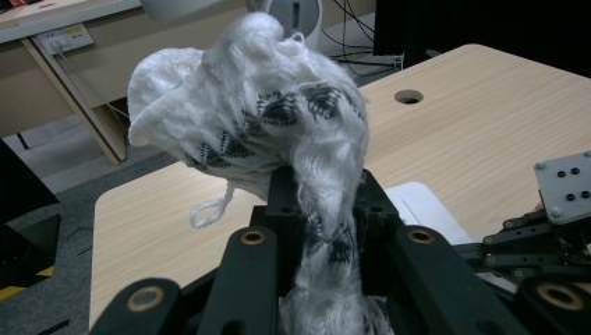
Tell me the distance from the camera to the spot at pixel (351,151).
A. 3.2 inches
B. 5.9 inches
A
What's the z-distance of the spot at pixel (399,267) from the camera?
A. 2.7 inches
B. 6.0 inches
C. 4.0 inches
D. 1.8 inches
A
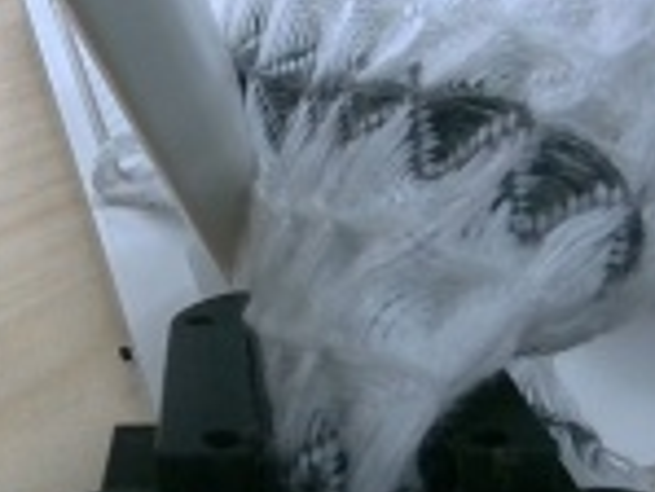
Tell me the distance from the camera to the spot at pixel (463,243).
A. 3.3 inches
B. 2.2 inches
A
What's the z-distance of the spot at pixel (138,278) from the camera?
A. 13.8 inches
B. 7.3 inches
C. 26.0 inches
B
